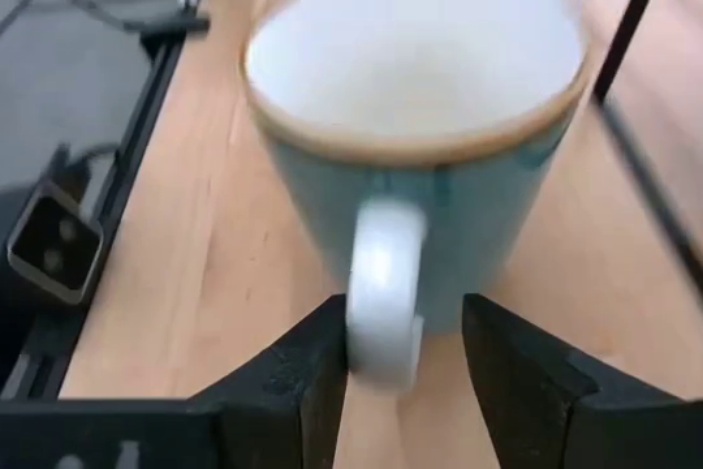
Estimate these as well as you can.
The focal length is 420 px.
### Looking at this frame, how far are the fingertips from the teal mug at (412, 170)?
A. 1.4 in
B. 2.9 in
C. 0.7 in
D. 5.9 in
A

